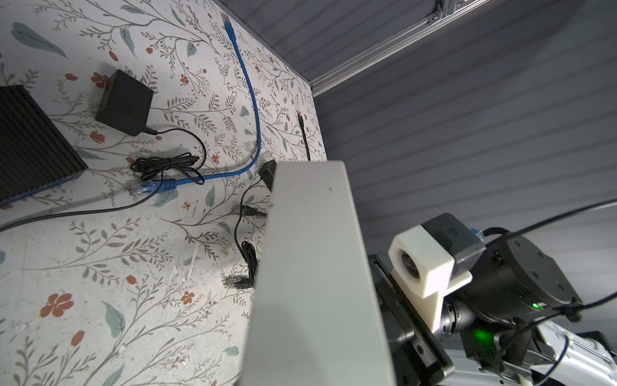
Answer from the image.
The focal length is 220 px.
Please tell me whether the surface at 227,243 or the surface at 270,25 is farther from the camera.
the surface at 270,25
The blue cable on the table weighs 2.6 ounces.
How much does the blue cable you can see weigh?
2.6 ounces
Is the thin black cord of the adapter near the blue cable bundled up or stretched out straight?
Mostly bundled up
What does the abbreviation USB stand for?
Universal Serial Bus
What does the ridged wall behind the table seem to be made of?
Corrugated metal
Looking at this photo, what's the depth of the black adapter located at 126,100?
approximately 21.9 cm
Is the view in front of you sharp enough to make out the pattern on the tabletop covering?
Yes, the image is clear enough to make out the leaves and flowers.
